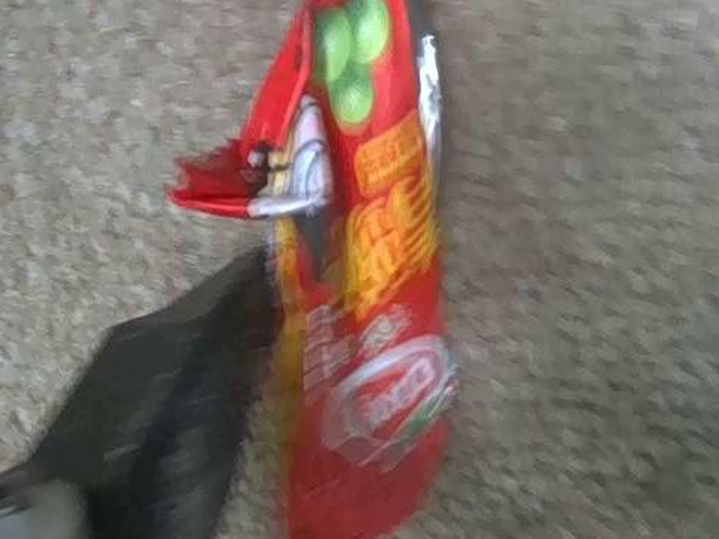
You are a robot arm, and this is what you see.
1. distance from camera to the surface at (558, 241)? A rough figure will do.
123 mm from the camera.
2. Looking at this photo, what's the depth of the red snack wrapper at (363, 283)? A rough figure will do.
120 mm, roughly.
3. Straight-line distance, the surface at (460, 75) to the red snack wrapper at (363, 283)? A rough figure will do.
It comes to 31 mm.
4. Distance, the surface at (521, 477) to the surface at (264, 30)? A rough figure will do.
I'd say 75 mm.
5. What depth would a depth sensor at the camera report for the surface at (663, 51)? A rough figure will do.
Its depth is about 115 mm.
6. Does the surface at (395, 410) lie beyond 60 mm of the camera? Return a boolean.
True
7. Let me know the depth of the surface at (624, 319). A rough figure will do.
The depth is 123 mm.
